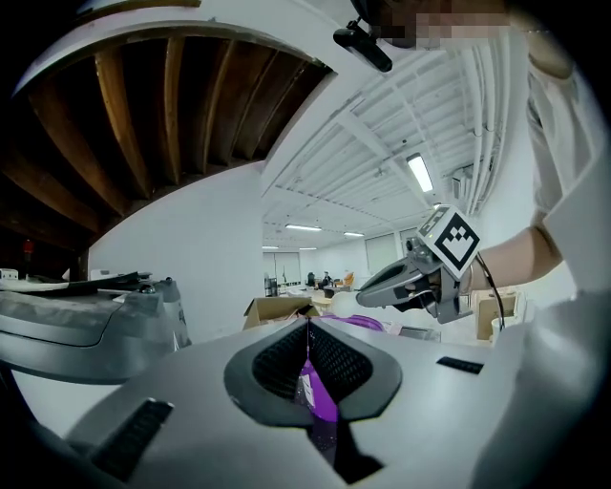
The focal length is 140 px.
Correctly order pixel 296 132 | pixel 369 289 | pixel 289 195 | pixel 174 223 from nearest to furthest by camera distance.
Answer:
pixel 369 289
pixel 174 223
pixel 296 132
pixel 289 195

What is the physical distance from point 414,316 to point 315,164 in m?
3.35

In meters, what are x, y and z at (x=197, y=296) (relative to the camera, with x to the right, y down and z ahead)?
(-0.956, 0.447, 1.053)

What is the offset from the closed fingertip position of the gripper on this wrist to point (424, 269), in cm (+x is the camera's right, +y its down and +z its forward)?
(14.9, -2.1, 4.9)

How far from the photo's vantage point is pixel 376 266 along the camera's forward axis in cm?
418.9

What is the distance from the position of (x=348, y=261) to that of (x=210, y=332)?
13.199ft

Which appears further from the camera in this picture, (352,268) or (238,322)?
(352,268)

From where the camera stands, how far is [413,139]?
1.36 m

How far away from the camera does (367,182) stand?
2.34 meters

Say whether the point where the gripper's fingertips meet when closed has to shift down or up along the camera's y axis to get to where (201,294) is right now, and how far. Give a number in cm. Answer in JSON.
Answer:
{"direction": "down", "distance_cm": 38.2}

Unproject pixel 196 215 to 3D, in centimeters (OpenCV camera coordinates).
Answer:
(-100.6, -27.9, 112.1)

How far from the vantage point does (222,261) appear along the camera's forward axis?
4.149 ft

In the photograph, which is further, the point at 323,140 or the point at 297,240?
the point at 297,240

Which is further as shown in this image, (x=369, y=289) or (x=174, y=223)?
(x=174, y=223)

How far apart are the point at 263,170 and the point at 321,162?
817 millimetres

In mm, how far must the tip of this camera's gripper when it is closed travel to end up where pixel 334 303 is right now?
128

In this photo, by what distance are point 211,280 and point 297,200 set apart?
6.965 feet

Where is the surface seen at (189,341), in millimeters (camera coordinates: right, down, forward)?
(-836, 689, 752)

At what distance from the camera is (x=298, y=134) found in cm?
116.1

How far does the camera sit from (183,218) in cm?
104.2

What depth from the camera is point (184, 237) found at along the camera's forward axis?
1.04 metres

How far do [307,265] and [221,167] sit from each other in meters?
3.81

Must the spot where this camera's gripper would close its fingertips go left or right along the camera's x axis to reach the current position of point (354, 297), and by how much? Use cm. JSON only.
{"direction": "right", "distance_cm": 6.9}

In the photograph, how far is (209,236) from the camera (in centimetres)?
119.7

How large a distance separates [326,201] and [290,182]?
88.9 cm

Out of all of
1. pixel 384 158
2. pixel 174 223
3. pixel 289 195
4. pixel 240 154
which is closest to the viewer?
pixel 174 223

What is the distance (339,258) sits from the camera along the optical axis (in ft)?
14.90
